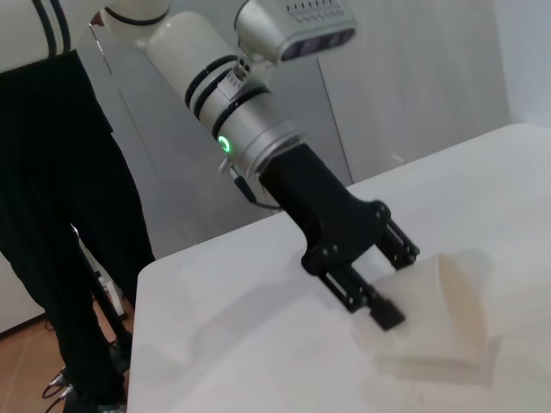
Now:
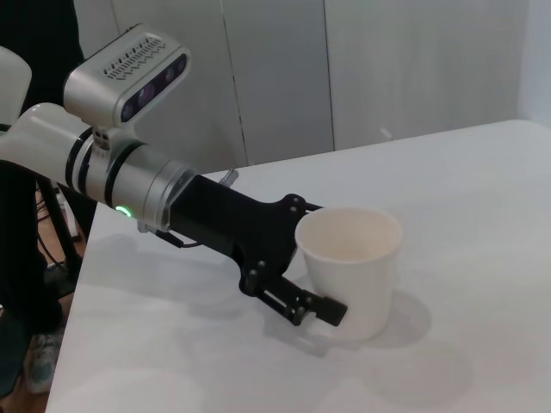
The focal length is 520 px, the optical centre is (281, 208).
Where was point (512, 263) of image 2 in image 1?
[528, 261]
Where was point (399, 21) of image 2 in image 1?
[386, 53]
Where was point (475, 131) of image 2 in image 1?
[476, 142]
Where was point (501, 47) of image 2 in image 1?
[487, 59]
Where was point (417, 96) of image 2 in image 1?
[419, 119]
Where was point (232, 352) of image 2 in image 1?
[280, 390]
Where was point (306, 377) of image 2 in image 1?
[351, 401]
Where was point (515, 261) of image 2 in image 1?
[530, 258]
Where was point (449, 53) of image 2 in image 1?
[440, 74]
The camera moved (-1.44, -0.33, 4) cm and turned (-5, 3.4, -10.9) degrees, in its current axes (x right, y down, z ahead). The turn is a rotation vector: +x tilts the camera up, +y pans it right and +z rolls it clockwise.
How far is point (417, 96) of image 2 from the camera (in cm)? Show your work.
Match in image 1: (419, 119)
Lens distortion: small
Without the rotation = (419, 119) rotated by (5, -3.4, 10.9) degrees = (407, 99)
Parallax in x = 407 - 417 = -10 px
Pixels from centre = 407 - 281 = 126 px
Depth = (focal length * move right - pixels from centre * move ahead) / parallax = (520 * (-1.44) - 126 * 4) / (-10) = (-748.8 - 504) / (-10) = -1252.8 / (-10) = 125.3 cm
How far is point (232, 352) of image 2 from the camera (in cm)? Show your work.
Match in image 1: (280, 390)
Lens distortion: small
Without the rotation = (280, 390) rotated by (5, -3.4, 10.9) degrees = (220, 335)
Parallax in y = 335 - 352 = -17 px
Pixels from centre = 335 - 208 = 127 px
Depth = (focal length * move down - pixels from centre * move ahead) / parallax = (520 * (-0.33) - 127 * 4) / (-17) = (-171.6 - 508) / (-17) = -679.6 / (-17) = 40.0 cm
